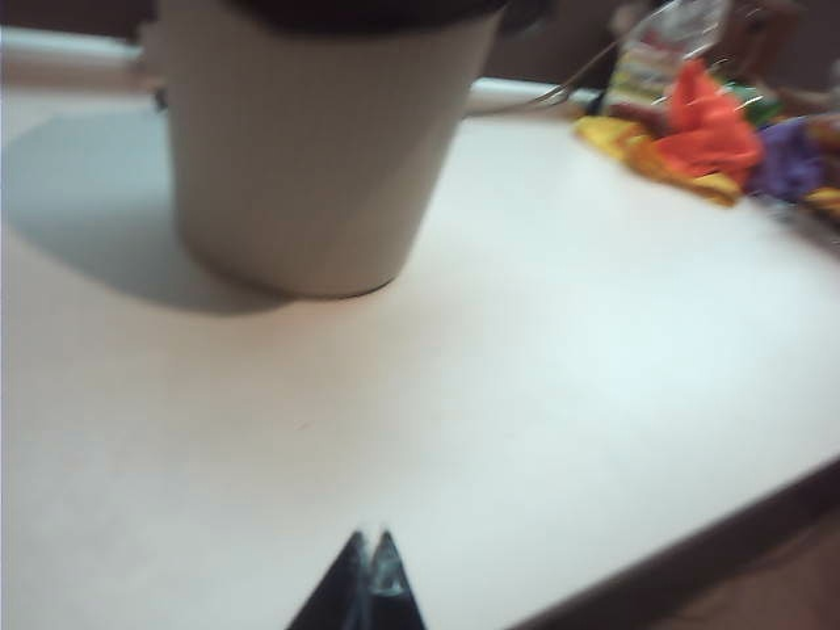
> Project the fingertip-to-trash can near (309, 158) vector onto the approach axis: how long is it? A rough figure will do. Tell me briefly.
Close to 12in.
> teleop check: sideways distance from claw to the trash can near (309, 158)? A rough figure will do. Tell me briefly.
3in left.
